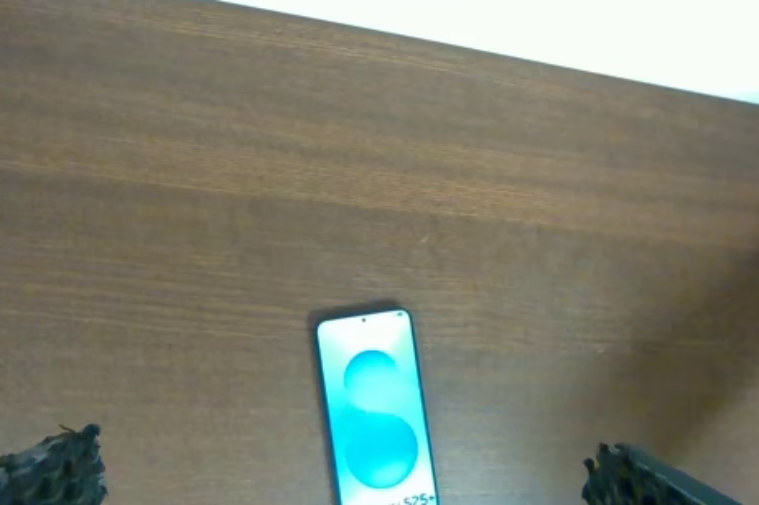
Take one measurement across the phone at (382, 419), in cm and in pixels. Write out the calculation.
Physical span ≈ 7.3 cm
Edges: (329, 427), (425, 413)
Apparent span = sqrt((425 - 329)^2 + (427 - 413)^2) = 97 px
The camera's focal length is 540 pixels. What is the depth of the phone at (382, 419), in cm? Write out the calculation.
Depth = focal length * physical span / apparent span = 540 * 7.3 / 97 = 40.6 cm
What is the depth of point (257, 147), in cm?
40.5
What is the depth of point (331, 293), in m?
0.407
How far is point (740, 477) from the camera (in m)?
0.483
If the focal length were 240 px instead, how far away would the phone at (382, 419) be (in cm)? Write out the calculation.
Depth = focal length * physical span / apparent span = 240 * 7.3 / 97 = 18.1 cm
